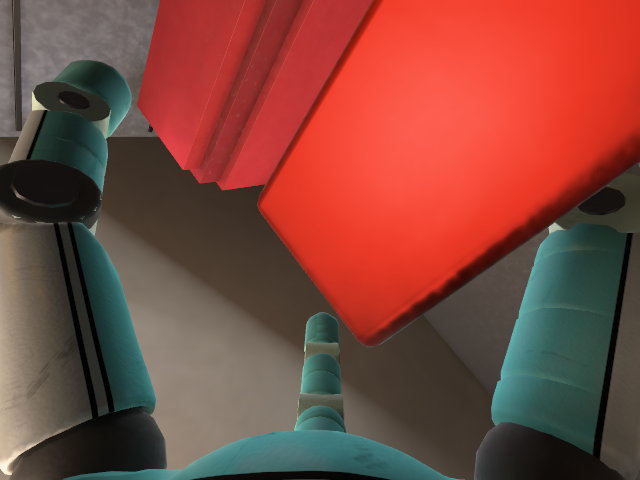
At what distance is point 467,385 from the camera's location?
332.4cm

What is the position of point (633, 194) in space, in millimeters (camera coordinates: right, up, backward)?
(58, 8, -63)

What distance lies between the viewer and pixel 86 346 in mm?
51

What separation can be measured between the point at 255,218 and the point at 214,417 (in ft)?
5.810

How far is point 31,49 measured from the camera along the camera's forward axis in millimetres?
1568

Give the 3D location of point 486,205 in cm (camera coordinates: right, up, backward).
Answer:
(1.3, 0.3, -2.7)

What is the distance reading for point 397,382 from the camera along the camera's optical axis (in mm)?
2877

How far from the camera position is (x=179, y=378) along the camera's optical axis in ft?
6.592

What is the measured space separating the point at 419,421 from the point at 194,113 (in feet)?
8.970

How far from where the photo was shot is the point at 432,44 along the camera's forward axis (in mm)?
27

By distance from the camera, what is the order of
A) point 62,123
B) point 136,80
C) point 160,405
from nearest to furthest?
1. point 62,123
2. point 160,405
3. point 136,80

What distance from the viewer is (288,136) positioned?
209.8 centimetres

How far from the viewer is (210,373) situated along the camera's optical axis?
2120 millimetres

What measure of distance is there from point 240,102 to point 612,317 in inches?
72.17

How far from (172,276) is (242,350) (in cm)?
71.7

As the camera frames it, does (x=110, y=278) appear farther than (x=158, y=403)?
No

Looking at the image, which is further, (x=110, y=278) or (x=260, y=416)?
(x=260, y=416)

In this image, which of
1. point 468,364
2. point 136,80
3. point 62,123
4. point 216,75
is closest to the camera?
point 62,123

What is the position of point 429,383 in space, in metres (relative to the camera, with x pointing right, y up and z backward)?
(0.986, -1.292, -3.068)

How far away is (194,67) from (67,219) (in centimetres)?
184.9

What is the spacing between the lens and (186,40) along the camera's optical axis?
1617 mm

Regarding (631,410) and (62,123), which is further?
(62,123)

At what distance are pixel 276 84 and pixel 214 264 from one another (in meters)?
1.500
